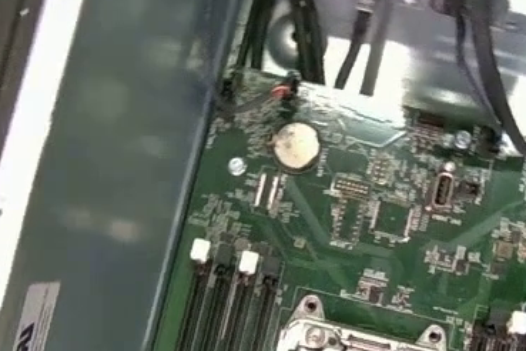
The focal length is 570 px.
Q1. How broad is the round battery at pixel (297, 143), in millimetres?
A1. 21 millimetres

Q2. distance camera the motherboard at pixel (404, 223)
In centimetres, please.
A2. 25.0 centimetres

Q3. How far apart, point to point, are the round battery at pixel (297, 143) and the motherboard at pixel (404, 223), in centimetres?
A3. 5.8 centimetres

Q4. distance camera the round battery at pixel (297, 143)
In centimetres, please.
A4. 24.5 centimetres

